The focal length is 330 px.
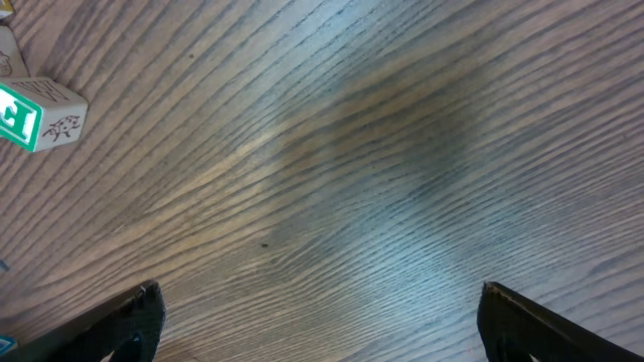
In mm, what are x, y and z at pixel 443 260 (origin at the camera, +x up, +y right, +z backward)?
(-50, 76, -200)

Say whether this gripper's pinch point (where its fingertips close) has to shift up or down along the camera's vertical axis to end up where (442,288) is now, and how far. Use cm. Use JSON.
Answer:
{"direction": "down", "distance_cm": 3.4}

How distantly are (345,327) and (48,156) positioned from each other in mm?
234

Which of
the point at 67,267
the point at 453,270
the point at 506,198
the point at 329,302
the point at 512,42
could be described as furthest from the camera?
the point at 67,267

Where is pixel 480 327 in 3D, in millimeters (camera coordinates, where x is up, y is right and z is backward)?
(-43, 47, -94)

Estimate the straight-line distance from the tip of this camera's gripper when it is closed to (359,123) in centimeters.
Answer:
10.9

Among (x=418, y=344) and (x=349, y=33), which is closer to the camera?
(x=349, y=33)

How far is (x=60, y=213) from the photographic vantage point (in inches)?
9.17

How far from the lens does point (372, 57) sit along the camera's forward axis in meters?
0.167

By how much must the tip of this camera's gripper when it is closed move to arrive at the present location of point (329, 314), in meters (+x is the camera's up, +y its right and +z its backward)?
(-0.060, 0.007, -0.133)

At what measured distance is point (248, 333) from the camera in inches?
9.71

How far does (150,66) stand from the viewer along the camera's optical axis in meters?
0.185

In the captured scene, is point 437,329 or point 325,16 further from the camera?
point 437,329

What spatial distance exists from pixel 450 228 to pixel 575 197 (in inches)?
2.62

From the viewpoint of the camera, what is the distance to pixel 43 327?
11.02 inches

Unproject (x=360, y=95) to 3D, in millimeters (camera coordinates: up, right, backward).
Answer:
(45, 22, -174)

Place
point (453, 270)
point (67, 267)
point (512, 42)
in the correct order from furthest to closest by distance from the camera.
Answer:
1. point (67, 267)
2. point (453, 270)
3. point (512, 42)

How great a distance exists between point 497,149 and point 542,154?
0.023 metres

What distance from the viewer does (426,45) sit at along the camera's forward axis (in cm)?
16.1

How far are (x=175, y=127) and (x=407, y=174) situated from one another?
0.140 m

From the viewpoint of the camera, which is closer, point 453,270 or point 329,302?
point 453,270

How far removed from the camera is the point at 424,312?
0.216 m

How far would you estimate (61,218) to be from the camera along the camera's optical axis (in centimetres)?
23.4

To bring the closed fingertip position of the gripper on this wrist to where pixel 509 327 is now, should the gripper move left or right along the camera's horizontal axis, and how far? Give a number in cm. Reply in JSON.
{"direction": "right", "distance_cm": 4.7}

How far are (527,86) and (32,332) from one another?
417 millimetres

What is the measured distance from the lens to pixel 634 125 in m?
0.159

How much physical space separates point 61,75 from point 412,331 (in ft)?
0.909
